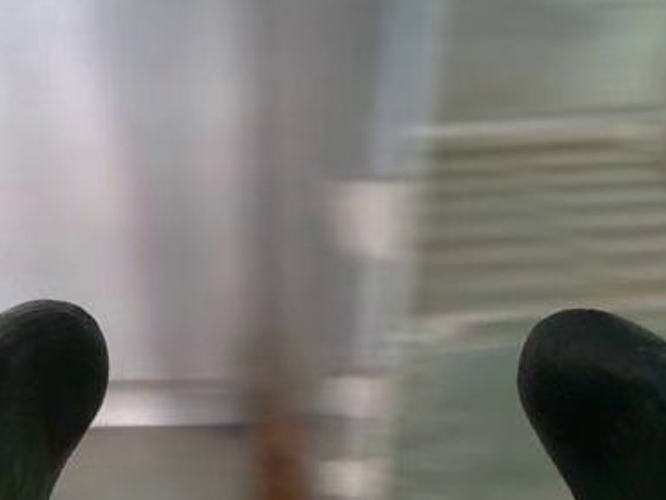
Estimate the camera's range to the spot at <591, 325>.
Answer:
Maybe 95 millimeters.
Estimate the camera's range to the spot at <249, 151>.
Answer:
Maybe 821 millimeters.
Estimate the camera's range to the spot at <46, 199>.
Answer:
Maybe 814 millimeters.
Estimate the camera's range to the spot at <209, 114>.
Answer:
Maybe 795 millimeters.
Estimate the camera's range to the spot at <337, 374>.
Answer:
Maybe 434 millimeters.
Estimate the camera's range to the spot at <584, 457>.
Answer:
Maybe 89 millimeters.
